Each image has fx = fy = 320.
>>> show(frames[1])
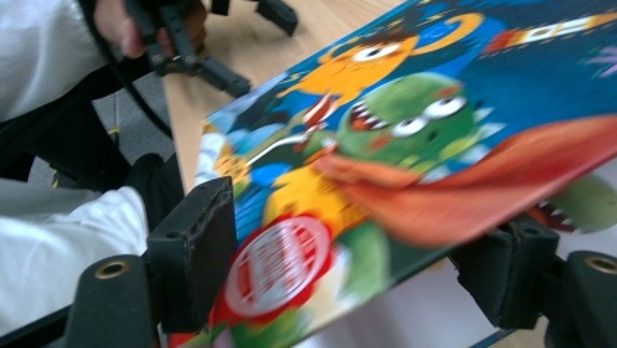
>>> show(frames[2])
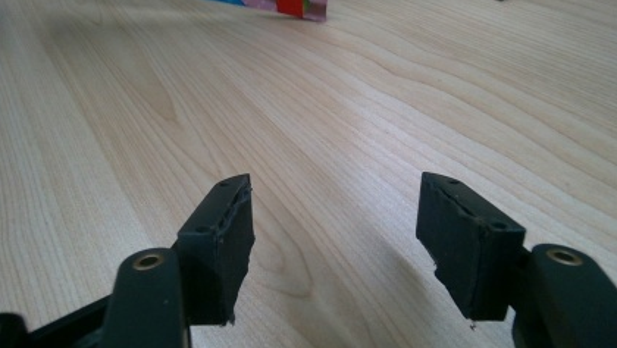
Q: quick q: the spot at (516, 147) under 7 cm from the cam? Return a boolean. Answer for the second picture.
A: False
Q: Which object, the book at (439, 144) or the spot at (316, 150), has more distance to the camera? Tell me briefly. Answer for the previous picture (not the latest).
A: The farther one is the spot at (316, 150).
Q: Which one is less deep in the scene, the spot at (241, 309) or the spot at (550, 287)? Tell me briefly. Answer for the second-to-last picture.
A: It looks like the spot at (550, 287) is nearer.
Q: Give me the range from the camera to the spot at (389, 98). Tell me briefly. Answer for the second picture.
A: It's roughly 16 cm from the lens.
